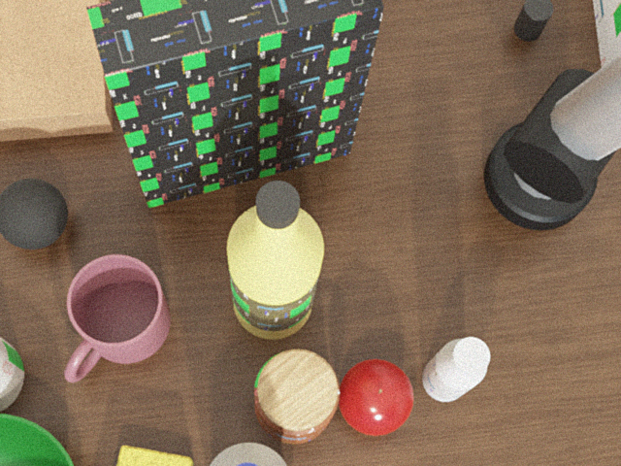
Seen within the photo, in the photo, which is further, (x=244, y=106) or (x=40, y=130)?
(x=40, y=130)

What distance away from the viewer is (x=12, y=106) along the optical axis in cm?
97.7

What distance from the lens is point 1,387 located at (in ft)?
2.915

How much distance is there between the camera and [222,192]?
101.6 cm

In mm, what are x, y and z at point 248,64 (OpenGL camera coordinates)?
(-46, 126, -772)

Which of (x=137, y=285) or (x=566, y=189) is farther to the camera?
(x=137, y=285)

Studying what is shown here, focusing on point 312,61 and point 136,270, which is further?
point 136,270

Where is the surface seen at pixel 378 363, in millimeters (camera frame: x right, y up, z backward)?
(61, -117, -923)

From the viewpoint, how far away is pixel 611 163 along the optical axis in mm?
1044

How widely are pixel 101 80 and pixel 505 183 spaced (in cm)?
40.1

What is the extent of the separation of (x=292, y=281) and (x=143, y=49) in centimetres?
20.6

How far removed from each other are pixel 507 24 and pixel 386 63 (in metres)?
0.138

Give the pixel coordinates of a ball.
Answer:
(32, 214)

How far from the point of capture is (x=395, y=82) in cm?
105.9

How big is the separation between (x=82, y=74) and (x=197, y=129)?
19.2cm

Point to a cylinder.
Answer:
(533,19)

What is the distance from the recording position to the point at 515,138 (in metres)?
0.898

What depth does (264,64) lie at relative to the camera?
0.780 m

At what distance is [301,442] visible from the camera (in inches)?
36.73
